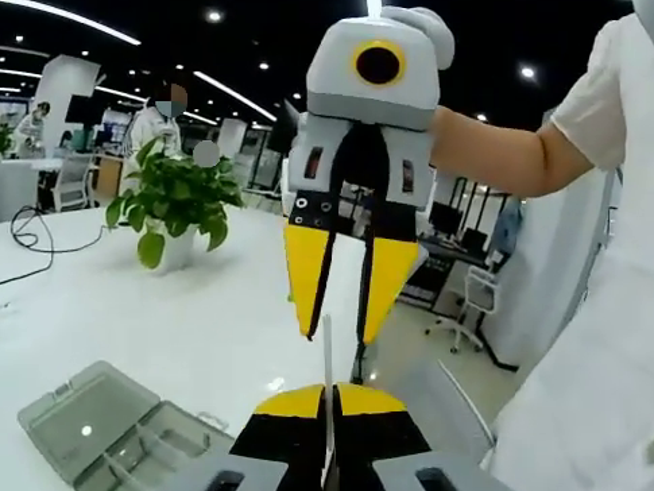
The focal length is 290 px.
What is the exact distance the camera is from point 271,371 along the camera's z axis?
419mm

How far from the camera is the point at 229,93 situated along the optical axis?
15.655 feet

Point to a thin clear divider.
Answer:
(328, 356)

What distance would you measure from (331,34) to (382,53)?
1.11 inches

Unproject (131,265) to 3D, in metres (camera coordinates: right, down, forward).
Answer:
(-0.498, 0.044, 0.600)

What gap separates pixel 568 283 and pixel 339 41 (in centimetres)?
219.9

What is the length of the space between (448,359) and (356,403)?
7.451ft

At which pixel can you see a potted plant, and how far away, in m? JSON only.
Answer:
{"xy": [166, 200], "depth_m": 0.580}

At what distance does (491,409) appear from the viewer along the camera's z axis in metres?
1.367

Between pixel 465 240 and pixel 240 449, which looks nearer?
pixel 240 449

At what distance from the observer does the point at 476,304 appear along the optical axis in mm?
2094

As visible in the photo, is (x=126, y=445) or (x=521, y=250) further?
(x=521, y=250)

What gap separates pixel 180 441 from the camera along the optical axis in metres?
0.232

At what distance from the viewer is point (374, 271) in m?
0.119

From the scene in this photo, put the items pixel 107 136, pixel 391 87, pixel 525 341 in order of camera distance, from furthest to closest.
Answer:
pixel 107 136 > pixel 525 341 > pixel 391 87

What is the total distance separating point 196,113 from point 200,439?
19.844 ft

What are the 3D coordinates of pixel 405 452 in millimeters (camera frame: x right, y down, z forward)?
(21, 54, 58)

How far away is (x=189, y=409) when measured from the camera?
0.944ft

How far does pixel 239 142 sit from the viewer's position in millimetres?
5154
